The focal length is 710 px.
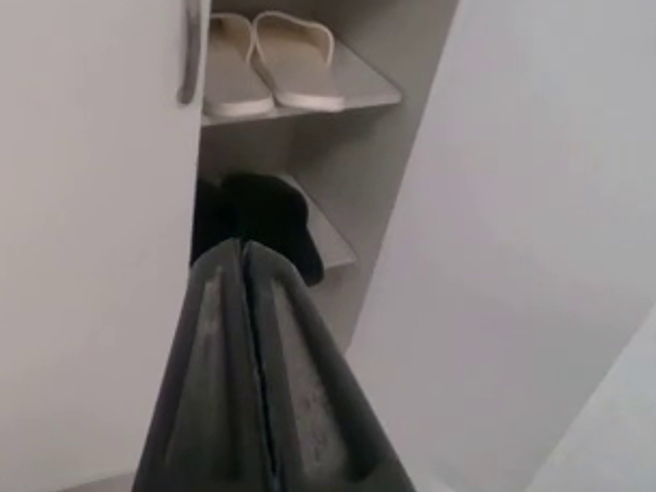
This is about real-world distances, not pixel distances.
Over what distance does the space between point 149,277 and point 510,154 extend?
0.331 metres

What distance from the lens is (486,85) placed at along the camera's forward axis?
645 millimetres

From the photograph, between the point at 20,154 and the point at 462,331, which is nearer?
the point at 20,154

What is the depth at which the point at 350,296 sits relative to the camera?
83.5 centimetres

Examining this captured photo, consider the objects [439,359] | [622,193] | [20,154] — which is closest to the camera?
[20,154]

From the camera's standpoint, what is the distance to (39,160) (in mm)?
499

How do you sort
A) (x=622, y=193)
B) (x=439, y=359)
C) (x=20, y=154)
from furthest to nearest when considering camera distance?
(x=439, y=359)
(x=622, y=193)
(x=20, y=154)

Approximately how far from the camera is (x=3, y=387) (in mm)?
603

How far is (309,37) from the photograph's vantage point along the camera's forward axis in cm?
73.4

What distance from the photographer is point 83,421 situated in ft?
2.239

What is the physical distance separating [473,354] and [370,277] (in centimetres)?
13.4

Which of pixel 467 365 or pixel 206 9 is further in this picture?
pixel 467 365

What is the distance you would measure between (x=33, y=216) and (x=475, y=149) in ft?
1.279

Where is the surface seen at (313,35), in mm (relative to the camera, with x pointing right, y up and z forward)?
(-18, 210, 732)

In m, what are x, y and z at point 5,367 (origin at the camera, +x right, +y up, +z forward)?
(-0.291, -0.110, 0.591)

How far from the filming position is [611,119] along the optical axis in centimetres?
59.7

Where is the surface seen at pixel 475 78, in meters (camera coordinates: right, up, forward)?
(0.120, 0.141, 0.647)

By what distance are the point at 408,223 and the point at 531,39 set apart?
204 mm

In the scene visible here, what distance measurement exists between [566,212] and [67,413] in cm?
49.4

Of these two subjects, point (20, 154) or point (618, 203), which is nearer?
point (20, 154)

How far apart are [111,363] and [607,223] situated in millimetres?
450

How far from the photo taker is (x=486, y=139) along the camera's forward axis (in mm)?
661

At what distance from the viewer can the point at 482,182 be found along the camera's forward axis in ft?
2.221
